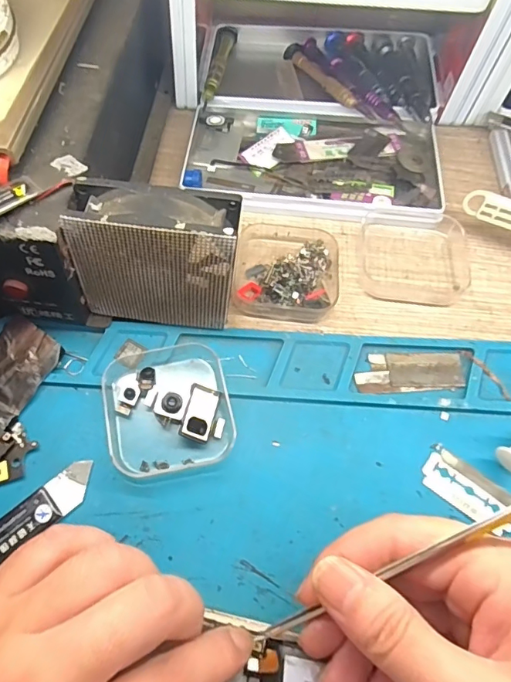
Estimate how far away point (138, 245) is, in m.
0.233
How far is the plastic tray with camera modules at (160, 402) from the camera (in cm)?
25.0
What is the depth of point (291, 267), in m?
0.286
